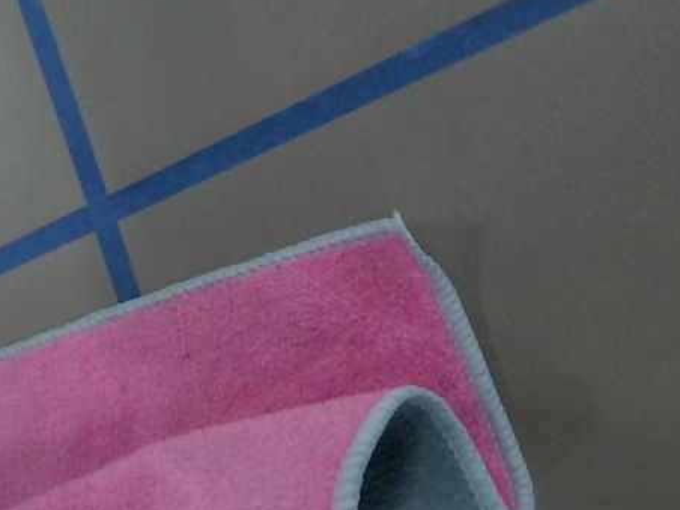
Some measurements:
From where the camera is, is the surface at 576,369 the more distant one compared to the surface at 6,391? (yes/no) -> No.
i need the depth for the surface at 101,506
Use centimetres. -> Around 22.1cm.
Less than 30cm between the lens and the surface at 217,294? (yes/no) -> Yes.
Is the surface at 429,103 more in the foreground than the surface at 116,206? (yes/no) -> Yes.
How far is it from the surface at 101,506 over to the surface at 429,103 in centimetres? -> Around 16.4cm.
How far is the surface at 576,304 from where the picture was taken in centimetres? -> Around 20.0cm.
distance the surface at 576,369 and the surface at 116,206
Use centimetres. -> Around 16.1cm.
